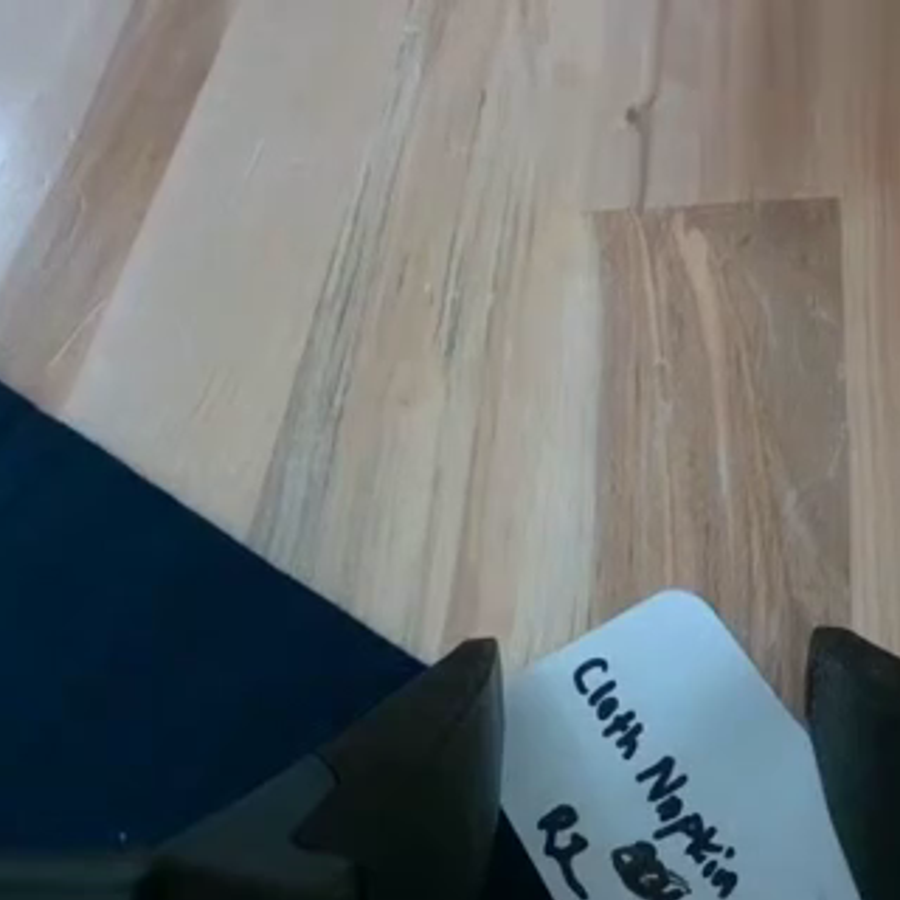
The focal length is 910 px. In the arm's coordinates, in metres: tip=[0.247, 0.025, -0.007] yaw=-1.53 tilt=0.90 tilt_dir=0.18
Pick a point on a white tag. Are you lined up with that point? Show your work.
White tag: pixel (684, 802)
Going straight down, the gripper lands at: (653, 682)
Gap right in the picture ≈ 0.002 m
Gap up in the picture ≈ -0.015 m
Picture right, in the arm's axes = (cos(yaw), sin(yaw)) = (cos(-1.53), sin(-1.53)) = (0.041, -0.999)
Picture up, in the arm's axes = (-sin(yaw), cos(yaw)) = (0.999, 0.041)
Move = gap right * picture right + gap up * picture up = 0.002 * (0.041, -0.999) + (-0.015) * (0.999, 0.041) = (-0.015, -0.003) m
New position = tip + move = (0.247, 0.025) + (-0.015, -0.003) = (0.232, 0.022) m
Distance to move = sqrt((-0.015)^2 + (-0.003)^2) = 0.015 m
Lined up (within 0.02 m)? 0.015 < 0.02, so yes
